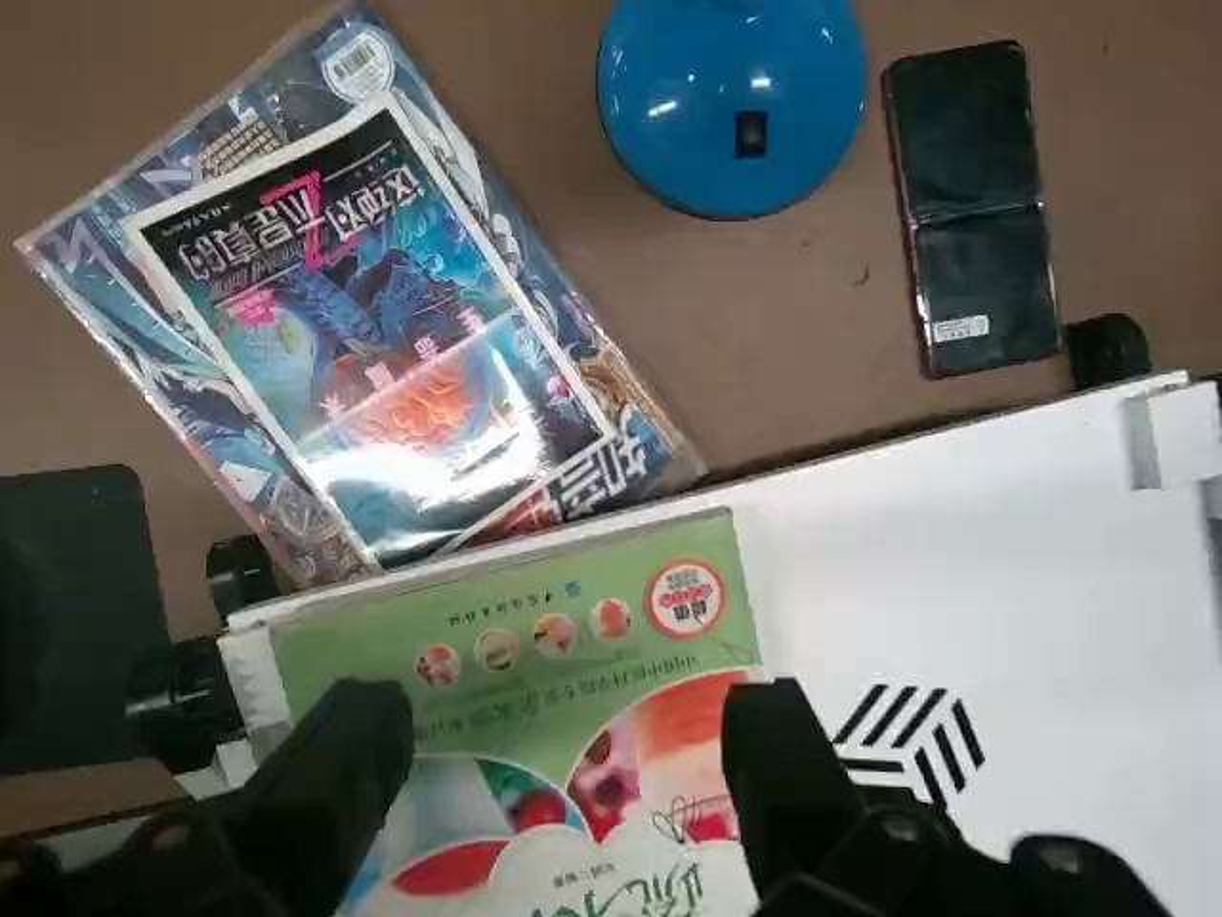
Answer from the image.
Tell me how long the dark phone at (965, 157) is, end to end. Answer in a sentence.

The longest visible dimension of the dark phone at (965, 157) is 16.7 cm.

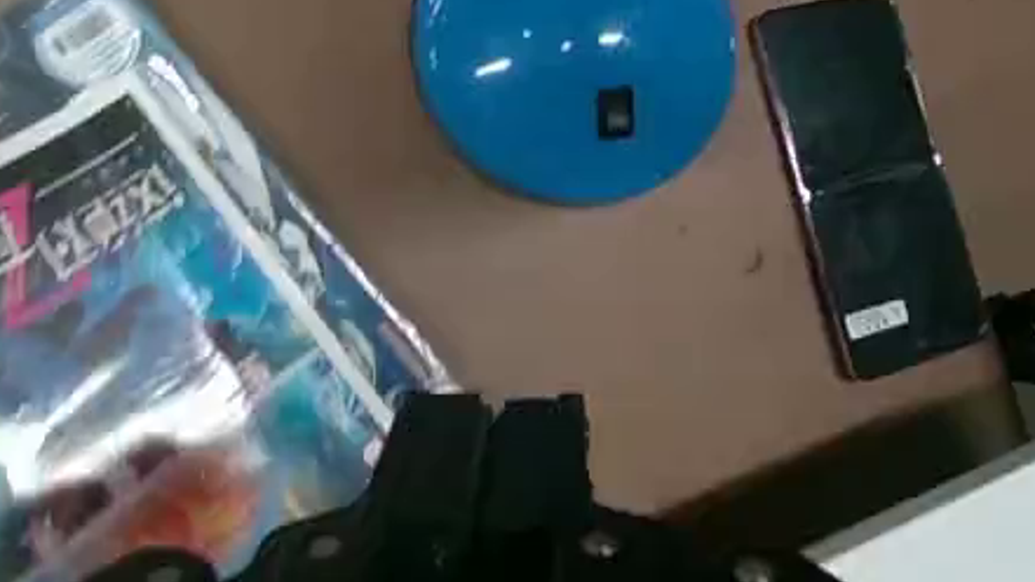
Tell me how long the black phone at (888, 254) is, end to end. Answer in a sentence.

The longest visible dimension of the black phone at (888, 254) is 16.7 cm.

